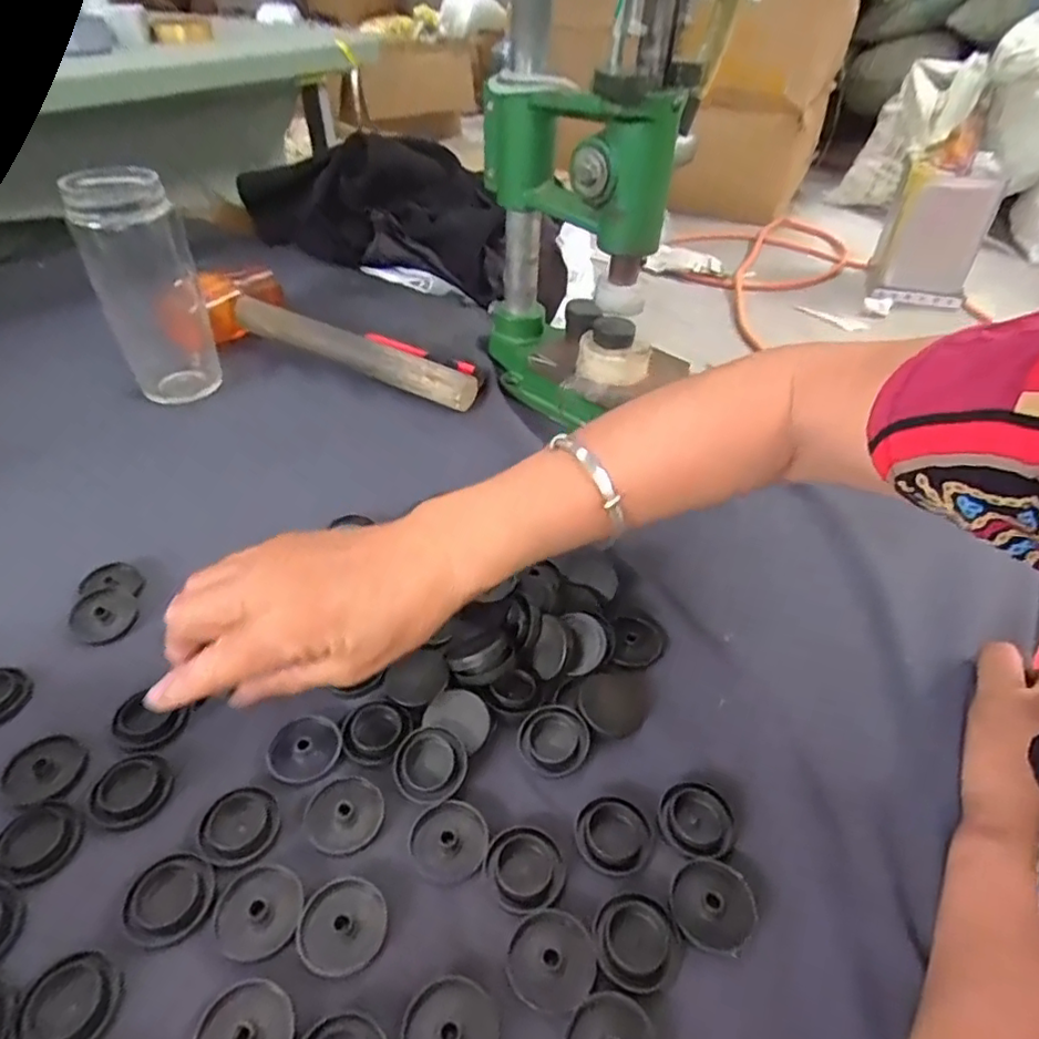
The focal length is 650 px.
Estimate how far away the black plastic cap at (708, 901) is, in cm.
25.8
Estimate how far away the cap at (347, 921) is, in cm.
25.0
